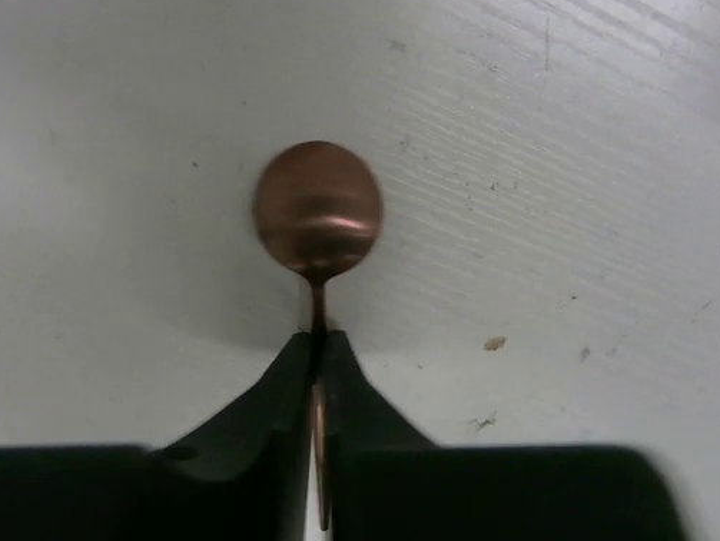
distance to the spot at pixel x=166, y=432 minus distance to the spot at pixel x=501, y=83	0.04 m
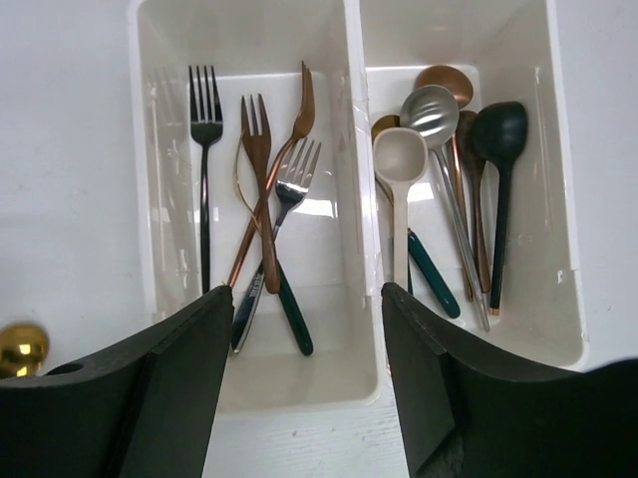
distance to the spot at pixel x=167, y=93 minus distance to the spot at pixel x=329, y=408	0.05 m
